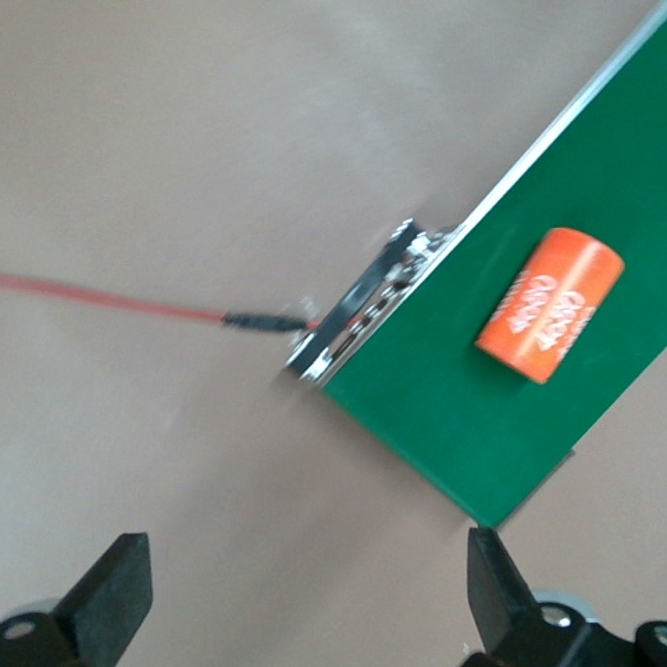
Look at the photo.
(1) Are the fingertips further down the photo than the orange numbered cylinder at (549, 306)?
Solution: Yes.
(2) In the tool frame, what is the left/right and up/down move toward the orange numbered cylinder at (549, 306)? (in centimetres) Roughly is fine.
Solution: The in-plane displacement between the gripper axis and the orange numbered cylinder at (549, 306) amounts to 13 cm to the right and 7 cm up.
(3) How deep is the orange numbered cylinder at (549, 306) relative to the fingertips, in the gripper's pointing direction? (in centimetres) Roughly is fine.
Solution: Projected onto the approach axis, the distance from the fingertips to the orange numbered cylinder at (549, 306) comes to 15 cm.
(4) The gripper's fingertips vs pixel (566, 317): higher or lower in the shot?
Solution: The gripper's fingertips are lower in the shot.
